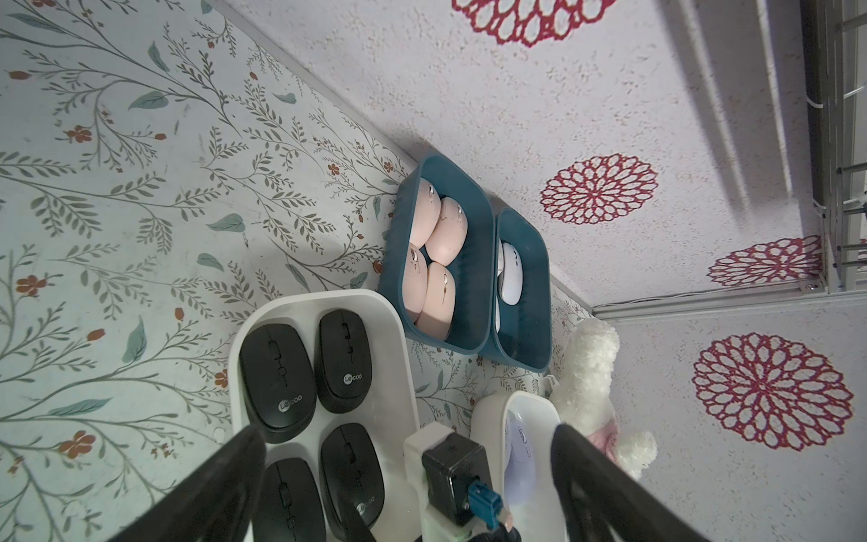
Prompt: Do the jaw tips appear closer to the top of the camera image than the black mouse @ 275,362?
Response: Nope.

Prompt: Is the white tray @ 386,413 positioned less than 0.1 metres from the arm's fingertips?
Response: Nope.

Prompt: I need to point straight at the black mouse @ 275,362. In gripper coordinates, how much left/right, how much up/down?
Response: Left by 12.1 centimetres, down by 10.2 centimetres.

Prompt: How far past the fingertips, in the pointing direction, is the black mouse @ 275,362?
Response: 14.2 centimetres.

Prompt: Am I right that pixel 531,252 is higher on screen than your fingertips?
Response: Yep.

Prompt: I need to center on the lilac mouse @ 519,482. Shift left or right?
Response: Right.

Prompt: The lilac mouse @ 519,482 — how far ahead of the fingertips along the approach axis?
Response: 19.9 centimetres.

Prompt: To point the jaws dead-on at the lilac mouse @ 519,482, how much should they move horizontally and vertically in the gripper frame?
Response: Right by 15.6 centimetres, down by 37.1 centimetres.

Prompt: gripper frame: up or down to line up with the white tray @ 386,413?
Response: Down.

